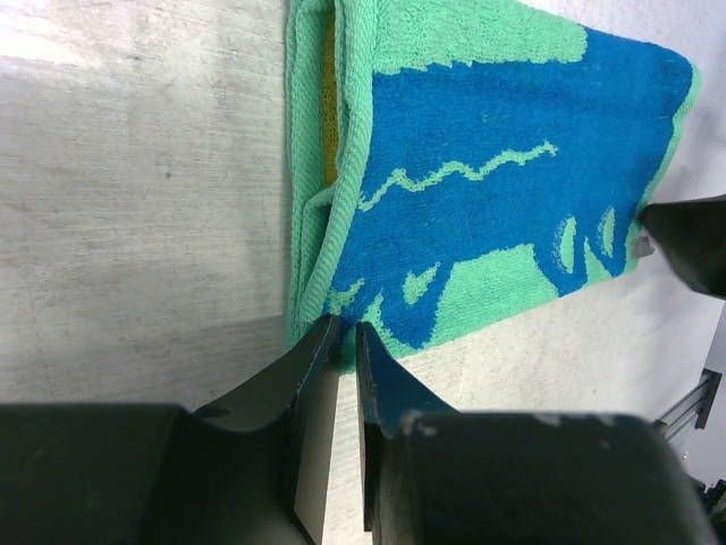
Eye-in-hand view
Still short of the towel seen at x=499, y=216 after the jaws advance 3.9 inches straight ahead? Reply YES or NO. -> NO
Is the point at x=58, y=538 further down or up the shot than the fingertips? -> down
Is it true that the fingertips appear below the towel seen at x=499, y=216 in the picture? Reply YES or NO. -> YES
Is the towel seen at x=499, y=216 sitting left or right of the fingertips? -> right
